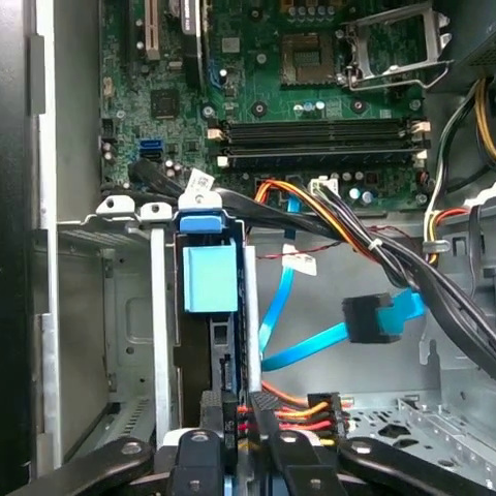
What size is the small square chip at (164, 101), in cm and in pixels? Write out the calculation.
True span ≈ 2.2 cm
Edge pixels: (164, 90), (164, 118)
Span in the image = 118 - 90 = 28 px
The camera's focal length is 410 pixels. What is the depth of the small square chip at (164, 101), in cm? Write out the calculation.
Depth = focal length × true span / span in the image = 410 × 2.2 / 28 = 32.2 cm
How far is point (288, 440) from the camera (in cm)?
11.4
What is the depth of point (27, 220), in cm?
15.1
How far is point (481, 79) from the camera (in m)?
0.298
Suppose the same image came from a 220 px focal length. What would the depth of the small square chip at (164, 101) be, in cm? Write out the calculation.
Depth = focal length × true span / span in the image = 220 × 2.2 / 28 = 17.3 cm
